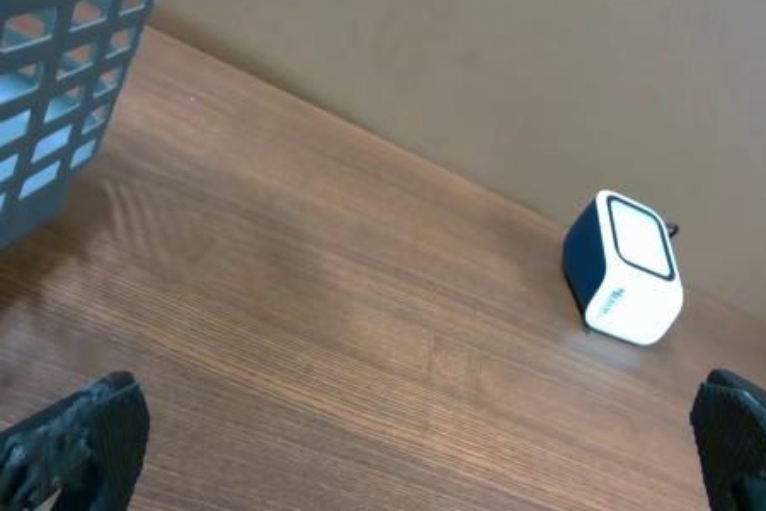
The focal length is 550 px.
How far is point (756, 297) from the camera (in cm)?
69.5
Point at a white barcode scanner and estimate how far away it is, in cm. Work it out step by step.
Pixel: (620, 269)
Edge pixels: (601, 191), (639, 343)
Span in pixels = √((639 - 601)² + (343 - 191)²) = 157 px
Physical span ≈ 14.5 cm
Depth = focal length · physical span / span in pixels = 550 · 14.5 / 157 = 50.8 cm
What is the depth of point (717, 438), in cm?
8.8
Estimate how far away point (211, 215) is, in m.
0.381
